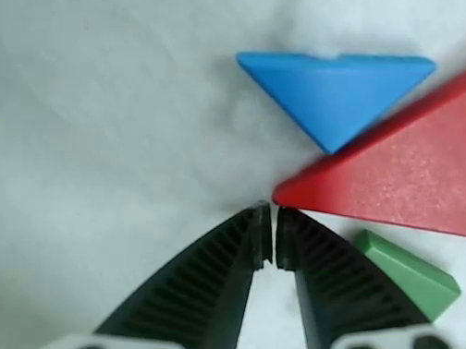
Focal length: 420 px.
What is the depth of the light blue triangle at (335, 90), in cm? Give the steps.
Actual span ≈ 2.4 cm
Endpoints: (334, 152), (336, 57)
Apparent span = √((336 − 334)² + (152 − 57)²) = 95 px
Distance = focal length × actual span / apparent span = 420 × 2.4 / 95 = 10.6 cm
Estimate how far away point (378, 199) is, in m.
0.114
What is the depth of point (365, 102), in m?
0.103
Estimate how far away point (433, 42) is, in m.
0.107
